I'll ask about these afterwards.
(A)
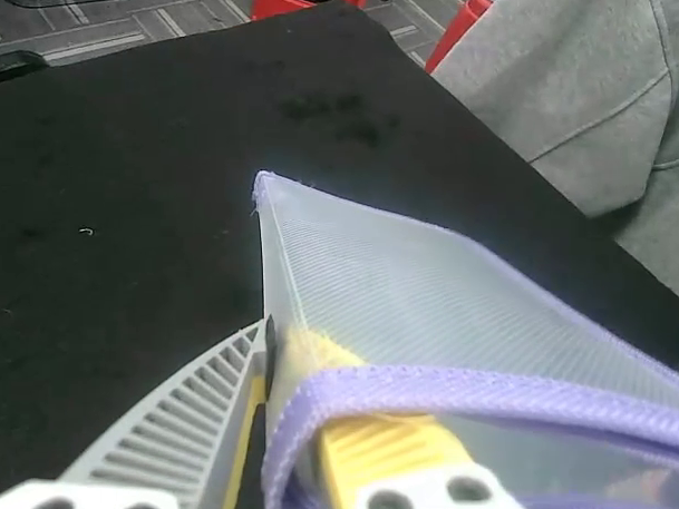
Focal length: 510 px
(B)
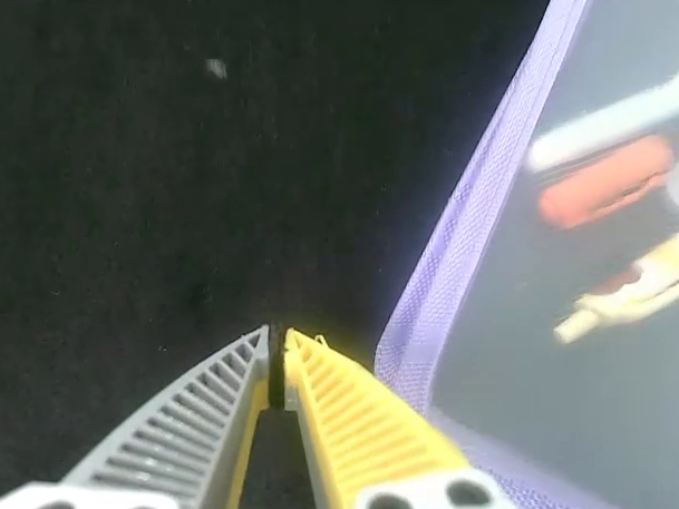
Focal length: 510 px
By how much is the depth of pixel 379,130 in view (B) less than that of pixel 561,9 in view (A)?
0.295 m.

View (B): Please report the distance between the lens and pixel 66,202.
0.163 m.

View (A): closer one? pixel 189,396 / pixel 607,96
Pixel 189,396.

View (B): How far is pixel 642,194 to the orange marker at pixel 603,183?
0.013 m.

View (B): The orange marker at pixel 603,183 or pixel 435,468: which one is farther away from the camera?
The orange marker at pixel 603,183.

